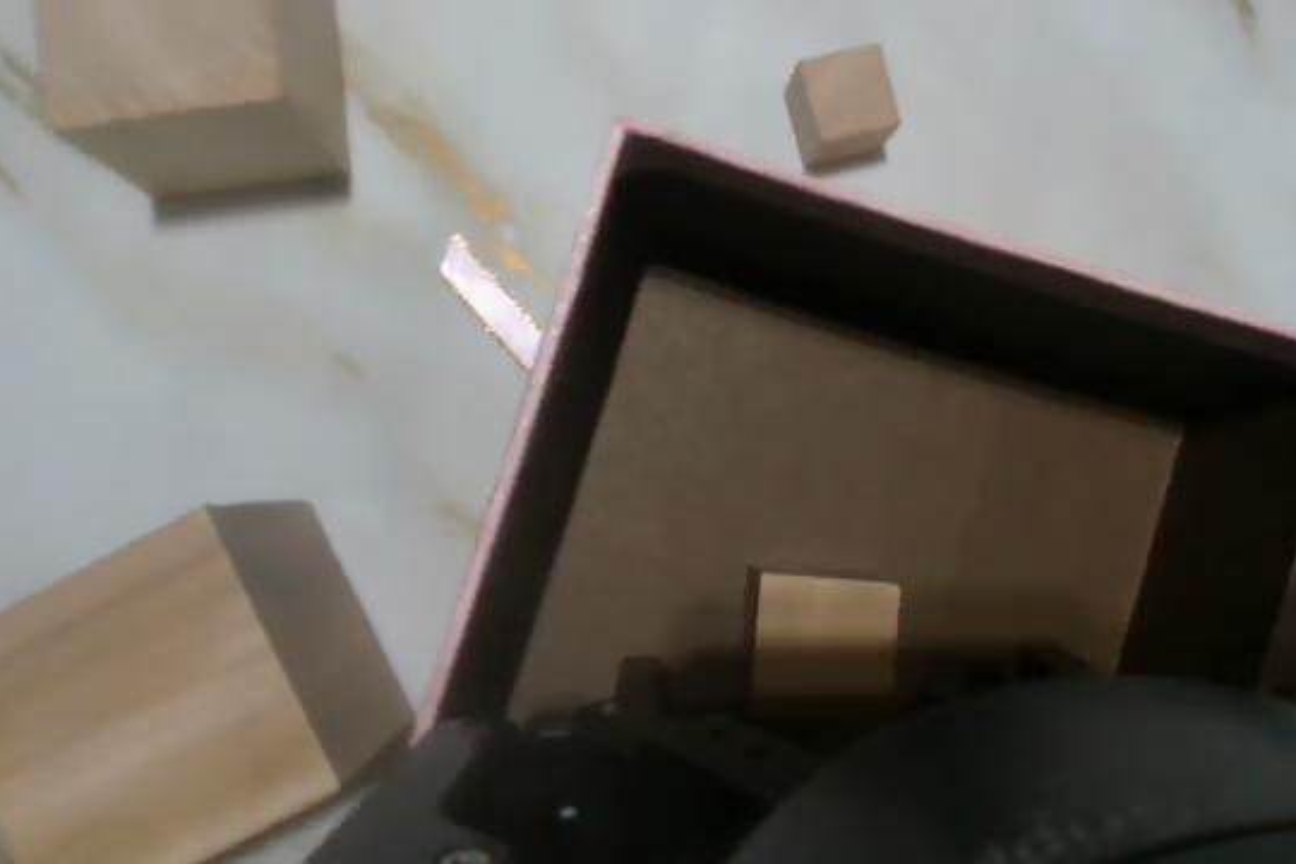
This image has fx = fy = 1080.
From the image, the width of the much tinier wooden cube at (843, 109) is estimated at 0.024 m.
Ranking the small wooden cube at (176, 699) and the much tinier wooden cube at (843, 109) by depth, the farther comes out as the much tinier wooden cube.
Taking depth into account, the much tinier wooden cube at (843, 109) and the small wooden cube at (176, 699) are 0.183 m apart.
